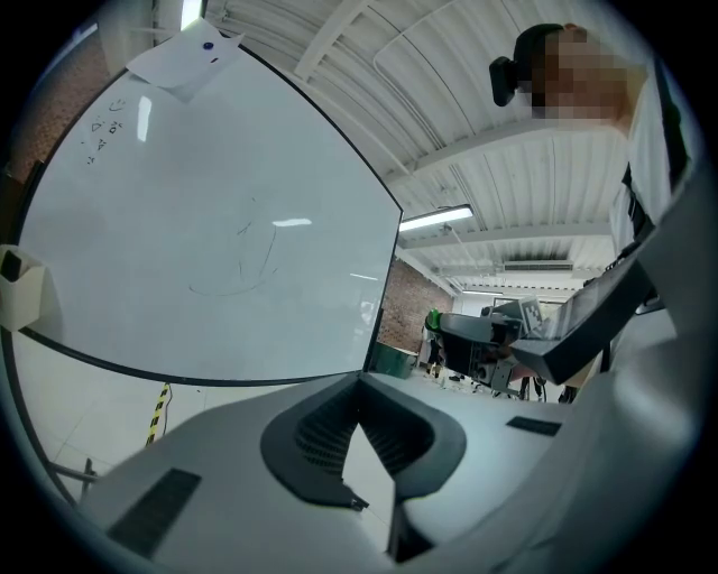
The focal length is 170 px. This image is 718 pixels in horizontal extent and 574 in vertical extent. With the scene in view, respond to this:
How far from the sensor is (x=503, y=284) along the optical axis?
447.5 cm

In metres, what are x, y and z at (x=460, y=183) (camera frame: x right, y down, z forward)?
(1.410, -1.429, 1.939)

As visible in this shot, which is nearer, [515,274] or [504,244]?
[504,244]

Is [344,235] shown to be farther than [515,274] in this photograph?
No

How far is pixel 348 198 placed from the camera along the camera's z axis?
0.626m

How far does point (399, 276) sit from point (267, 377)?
12.082 feet

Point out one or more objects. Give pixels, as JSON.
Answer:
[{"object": "paper sheet", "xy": [181, 57]}, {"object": "whiteboard", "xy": [203, 225]}]

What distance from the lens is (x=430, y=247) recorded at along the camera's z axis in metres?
3.558

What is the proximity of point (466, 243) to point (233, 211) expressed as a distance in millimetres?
3652

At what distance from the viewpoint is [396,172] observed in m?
2.069

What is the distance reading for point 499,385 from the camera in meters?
0.174

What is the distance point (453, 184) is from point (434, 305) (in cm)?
389.7

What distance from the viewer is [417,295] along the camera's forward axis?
442.4 cm

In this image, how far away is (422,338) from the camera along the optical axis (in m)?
4.566

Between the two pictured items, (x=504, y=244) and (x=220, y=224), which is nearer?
(x=220, y=224)

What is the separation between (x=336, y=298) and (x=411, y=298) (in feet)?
12.619

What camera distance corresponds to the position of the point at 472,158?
1.520 metres

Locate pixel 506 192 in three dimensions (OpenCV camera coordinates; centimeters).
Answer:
(207.5, -131.9, 175.1)
